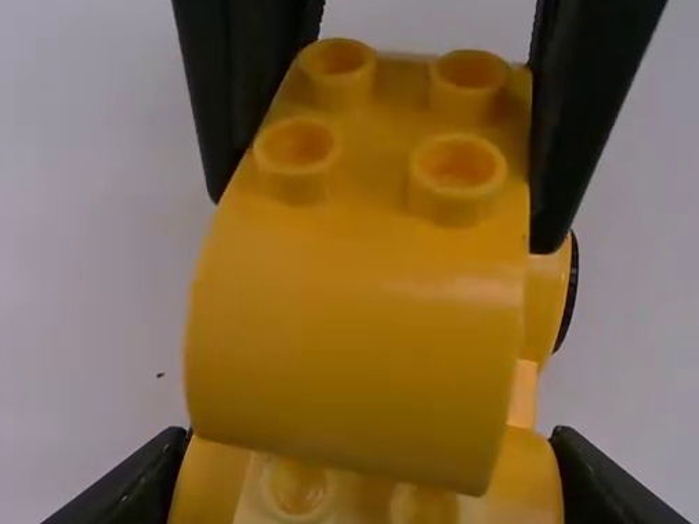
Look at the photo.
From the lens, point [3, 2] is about 0.20 m away.
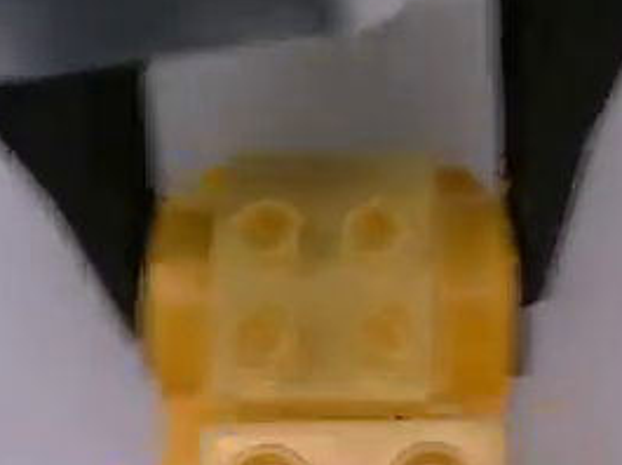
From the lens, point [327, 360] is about 0.12 m away.
